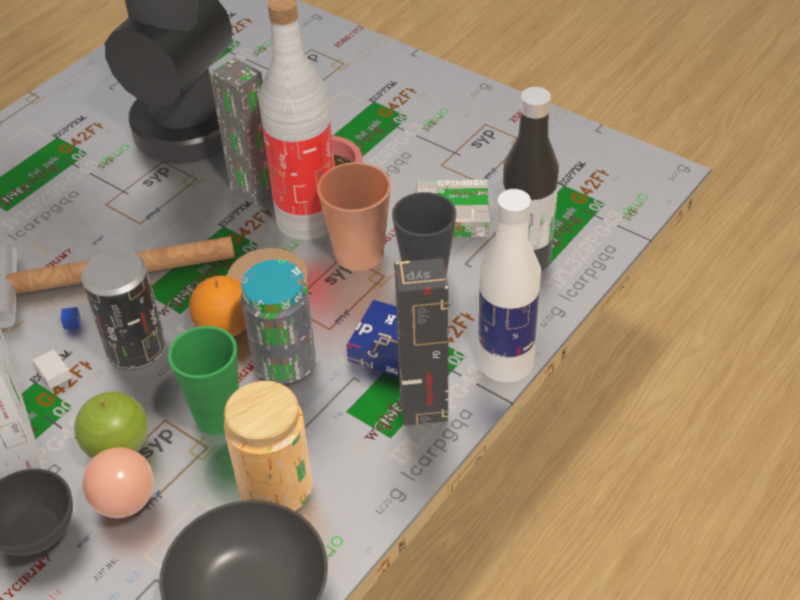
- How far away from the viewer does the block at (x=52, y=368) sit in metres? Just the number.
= 1.25
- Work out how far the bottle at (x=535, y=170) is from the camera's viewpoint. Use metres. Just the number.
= 1.24
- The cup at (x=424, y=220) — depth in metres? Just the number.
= 1.33
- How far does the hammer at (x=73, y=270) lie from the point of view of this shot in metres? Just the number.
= 1.34
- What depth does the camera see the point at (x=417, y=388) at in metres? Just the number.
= 1.16
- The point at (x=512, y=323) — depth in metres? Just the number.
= 1.17
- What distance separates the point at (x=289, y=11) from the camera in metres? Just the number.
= 1.20
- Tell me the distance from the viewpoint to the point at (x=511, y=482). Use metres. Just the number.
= 2.14
